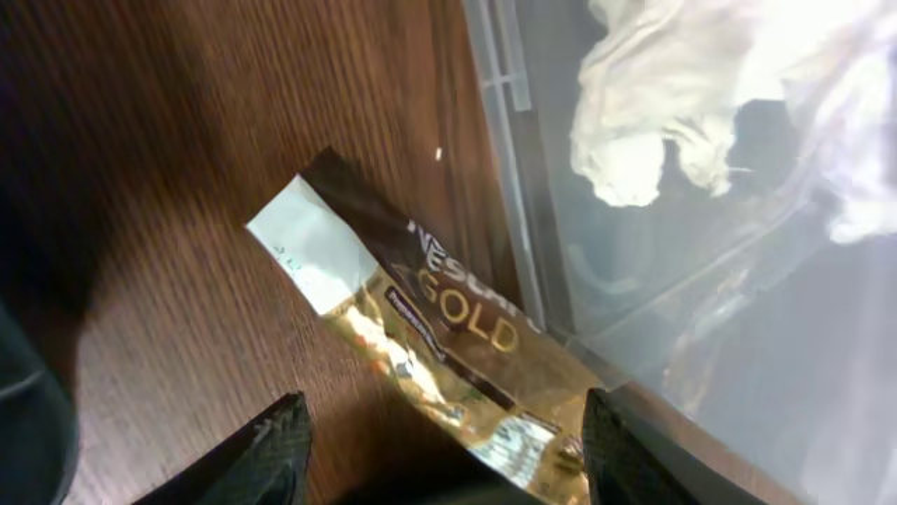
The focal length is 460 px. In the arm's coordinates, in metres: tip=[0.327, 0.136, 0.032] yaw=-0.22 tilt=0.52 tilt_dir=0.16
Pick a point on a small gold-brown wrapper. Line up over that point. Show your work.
Small gold-brown wrapper: at (419, 337)
Where the gripper would land: (418, 383)
Error right in the image ≈ 0.001 m
Error up in the image ≈ 0.010 m
Image right, in the arm's axes = (cos(yaw), sin(yaw)) = (cos(-0.22), sin(-0.22)) = (0.976, -0.218)
Image up, in the arm's axes = (-sin(yaw), cos(yaw)) = (0.218, 0.976)
Move = error right * image right + error up * image up = 0.001 * (0.976, -0.218) + 0.010 * (0.218, 0.976) = (0.003, 0.010) m
New position = tip + move = (0.327, 0.136) + (0.003, 0.010) = (0.330, 0.146) m
Distance to move = sqrt(0.003^2 + 0.010^2) = 0.010 m
Lined up to begin with (within 0.02 m)? 0.010 < 0.02, so yes
